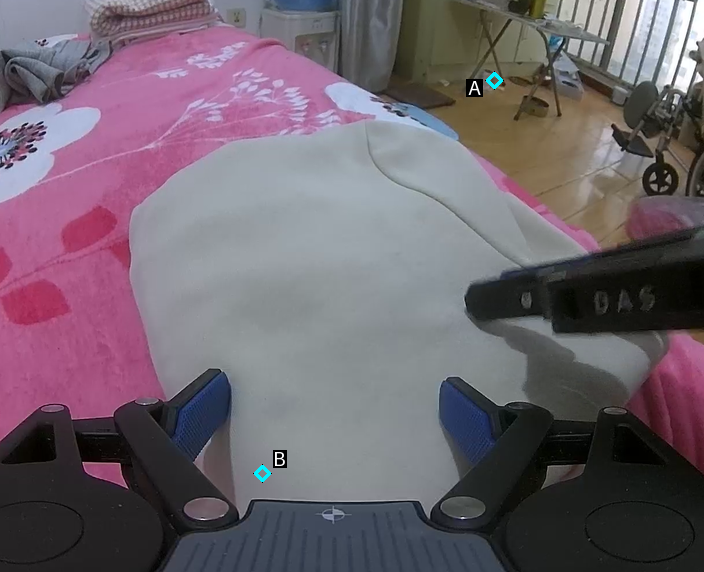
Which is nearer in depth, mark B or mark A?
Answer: Mark B.
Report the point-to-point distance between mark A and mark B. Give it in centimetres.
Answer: 239.4 cm.
